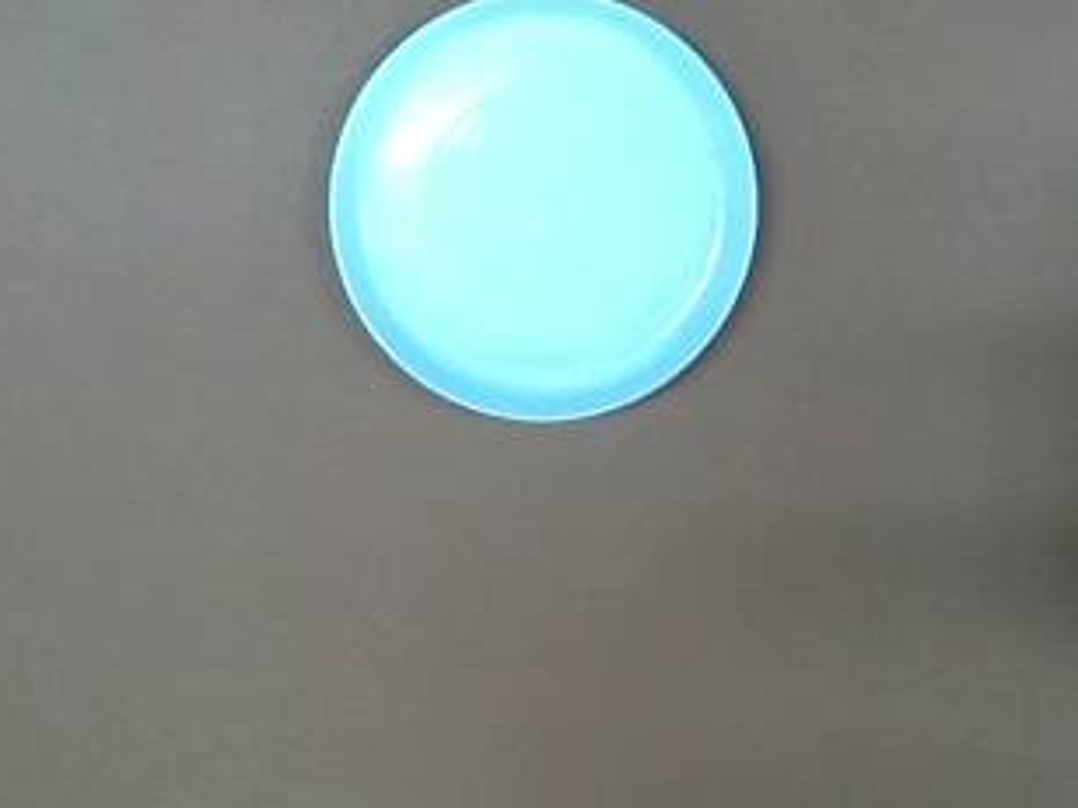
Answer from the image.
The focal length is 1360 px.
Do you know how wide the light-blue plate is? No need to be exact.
18 cm.
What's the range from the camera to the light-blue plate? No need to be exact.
60 cm.
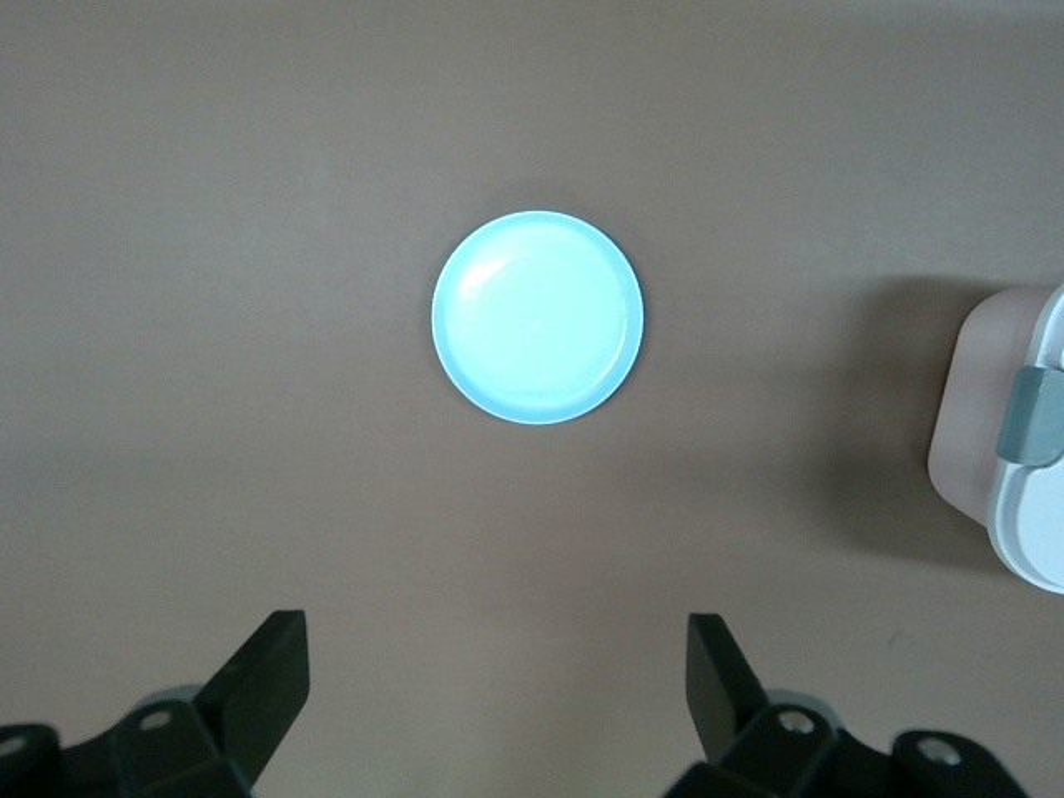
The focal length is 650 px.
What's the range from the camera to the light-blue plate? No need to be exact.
57 cm.
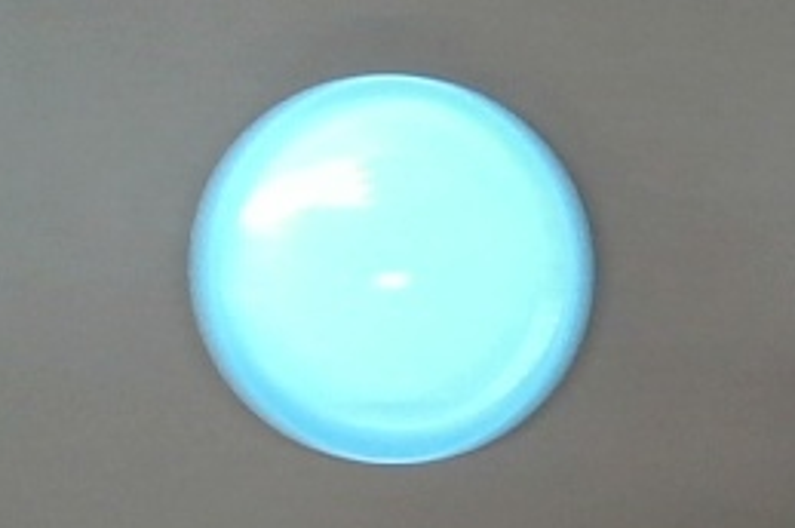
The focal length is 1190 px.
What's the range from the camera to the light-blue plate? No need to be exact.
58 cm.
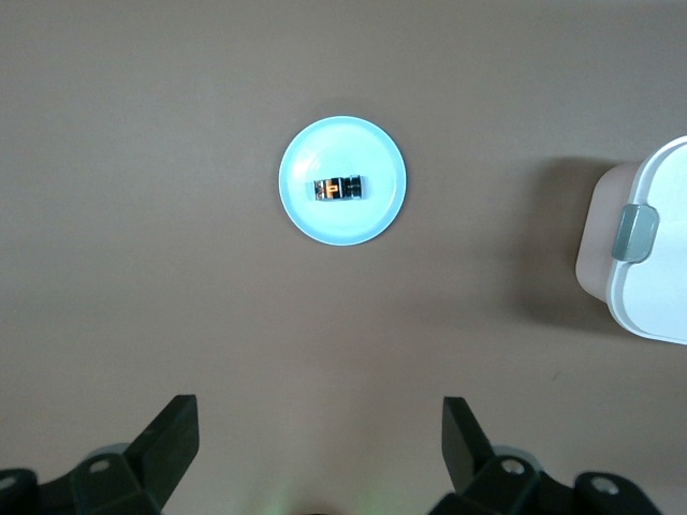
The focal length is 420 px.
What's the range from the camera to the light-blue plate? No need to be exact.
61 cm.
